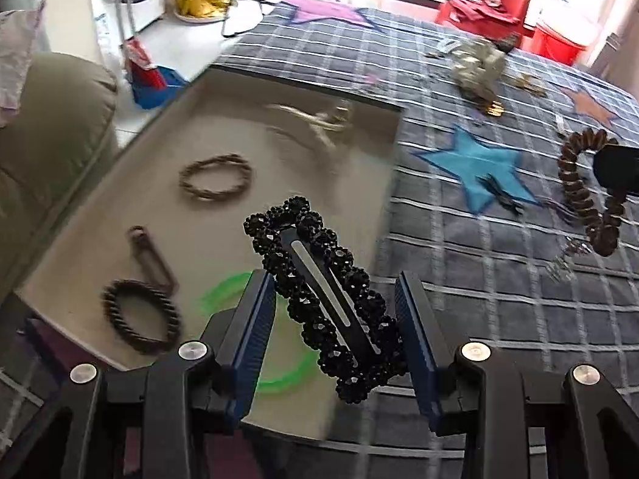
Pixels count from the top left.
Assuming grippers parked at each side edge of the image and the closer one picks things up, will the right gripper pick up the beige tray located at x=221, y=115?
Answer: no
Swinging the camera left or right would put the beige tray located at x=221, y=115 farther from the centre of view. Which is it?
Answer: right
